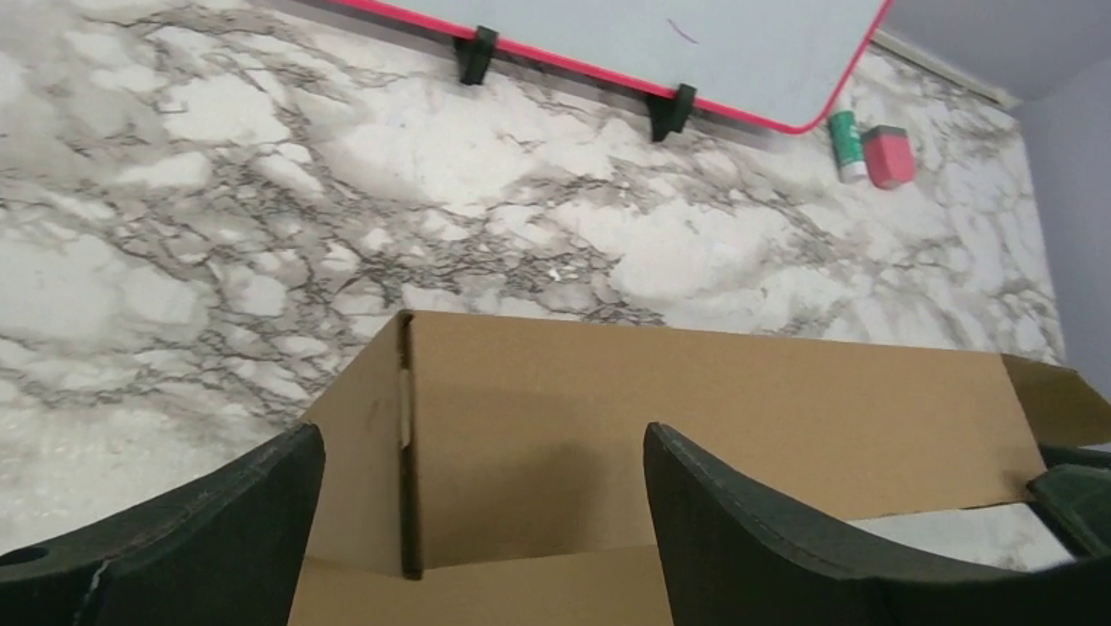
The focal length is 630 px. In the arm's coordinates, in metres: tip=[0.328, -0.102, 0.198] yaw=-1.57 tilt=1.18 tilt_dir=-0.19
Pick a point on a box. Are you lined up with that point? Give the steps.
Box: pixel (482, 585)
Spot straight below the gripper: (481, 436)
Gap right in the picture ≈ 0.079 m
Gap up in the picture ≈ -0.049 m
Picture right, in the arm's axes = (cos(yaw), sin(yaw)) = (cos(-1.57), sin(-1.57)) = (0.001, -1.000)
Picture up, in the arm's axes = (-sin(yaw), cos(yaw)) = (1.000, 0.001)
Move = gap right × picture right + gap up × picture up = 0.079 × (0.001, -1.000) + (-0.049) × (1.000, 0.001) = (-0.049, -0.079) m
New position = tip + move = (0.328, -0.102) + (-0.049, -0.079) = (0.279, -0.181) m
Length of the move = √((-0.049)² + (-0.079)²) = 0.093 m
Lined up (within 0.02 m)? 0.093 ≥ 0.02, so no
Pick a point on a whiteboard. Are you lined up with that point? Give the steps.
Whiteboard: pixel (765, 54)
Spot straight below the gripper: (481, 436)
Gap right in the picture ≈ 0.260 m
Gap up in the picture ≈ 0.297 m
Picture right, in the arm's axes = (cos(yaw), sin(yaw)) = (cos(-1.57), sin(-1.57)) = (0.001, -1.000)
Picture up, in the arm's axes = (-sin(yaw), cos(yaw)) = (1.000, 0.001)
Move = gap right × picture right + gap up × picture up = 0.260 × (0.001, -1.000) + 0.297 × (1.000, 0.001) = (0.297, -0.260) m
New position = tip + move = (0.328, -0.102) + (0.297, -0.260) = (0.625, -0.362) m
Length of the move = √(0.297² + (-0.260)²) = 0.395 m
Lined up (within 0.02 m)? 0.395 ≥ 0.02, so no
